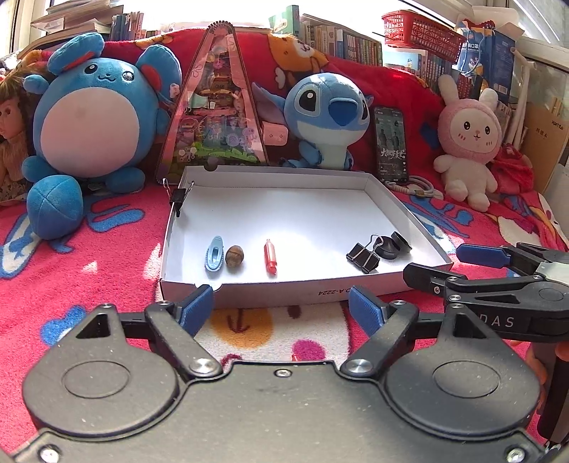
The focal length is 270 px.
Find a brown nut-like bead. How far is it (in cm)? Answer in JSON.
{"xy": [234, 256], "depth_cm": 24.2}
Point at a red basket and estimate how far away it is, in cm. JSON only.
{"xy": [408, 29], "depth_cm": 43.8}
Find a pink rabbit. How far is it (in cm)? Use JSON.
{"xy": [469, 126], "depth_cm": 44.0}
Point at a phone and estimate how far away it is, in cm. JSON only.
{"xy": [390, 130], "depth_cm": 49.3}
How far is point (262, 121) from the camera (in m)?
0.411
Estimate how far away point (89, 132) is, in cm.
25.5
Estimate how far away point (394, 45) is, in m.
0.516
